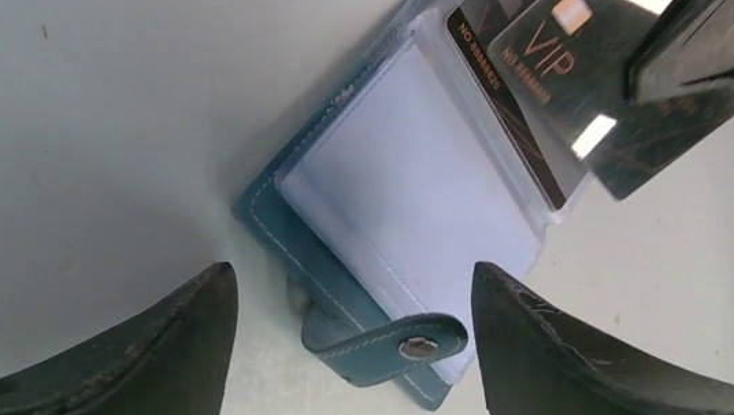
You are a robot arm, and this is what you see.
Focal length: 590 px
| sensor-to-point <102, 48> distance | 5.1 inches. |
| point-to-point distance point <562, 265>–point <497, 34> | 4.1 inches. |
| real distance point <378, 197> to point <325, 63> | 1.6 inches. |
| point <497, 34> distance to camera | 7.5 inches. |
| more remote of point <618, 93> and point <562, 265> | Point <562, 265>. |
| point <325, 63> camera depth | 6.6 inches. |
